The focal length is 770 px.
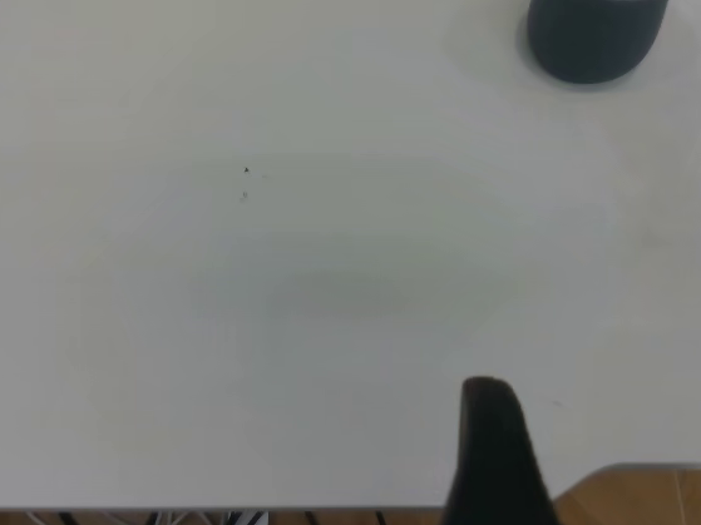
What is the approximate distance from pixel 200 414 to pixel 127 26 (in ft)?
1.074

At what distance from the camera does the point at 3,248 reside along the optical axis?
0.537 metres

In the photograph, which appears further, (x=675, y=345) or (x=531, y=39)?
(x=531, y=39)

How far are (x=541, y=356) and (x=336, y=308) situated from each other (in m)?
0.135

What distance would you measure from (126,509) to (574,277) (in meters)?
0.316

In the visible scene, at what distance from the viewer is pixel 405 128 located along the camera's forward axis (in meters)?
0.567

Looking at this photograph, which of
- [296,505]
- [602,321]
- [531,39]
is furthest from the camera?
[531,39]

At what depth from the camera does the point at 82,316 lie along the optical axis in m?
0.513

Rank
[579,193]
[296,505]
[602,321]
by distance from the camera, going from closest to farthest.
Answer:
[296,505]
[602,321]
[579,193]

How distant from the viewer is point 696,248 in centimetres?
51.4

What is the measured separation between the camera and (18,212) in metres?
0.549

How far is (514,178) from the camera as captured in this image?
1.785ft

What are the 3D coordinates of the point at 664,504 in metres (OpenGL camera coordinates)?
(0.526, -0.407, -1.297)

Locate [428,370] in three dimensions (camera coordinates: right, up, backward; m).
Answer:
(0.049, -0.068, -0.486)

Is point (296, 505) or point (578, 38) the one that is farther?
point (578, 38)

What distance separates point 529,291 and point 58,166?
347mm

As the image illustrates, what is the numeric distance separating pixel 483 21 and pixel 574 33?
0.092 metres

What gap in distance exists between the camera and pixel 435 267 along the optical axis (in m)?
0.516

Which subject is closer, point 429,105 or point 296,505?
point 296,505

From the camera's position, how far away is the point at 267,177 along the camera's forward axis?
1.816 feet

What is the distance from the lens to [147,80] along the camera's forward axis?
23.46 inches

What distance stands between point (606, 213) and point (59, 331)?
375 millimetres

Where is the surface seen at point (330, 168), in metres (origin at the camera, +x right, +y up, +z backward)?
(-0.015, 0.068, -0.554)
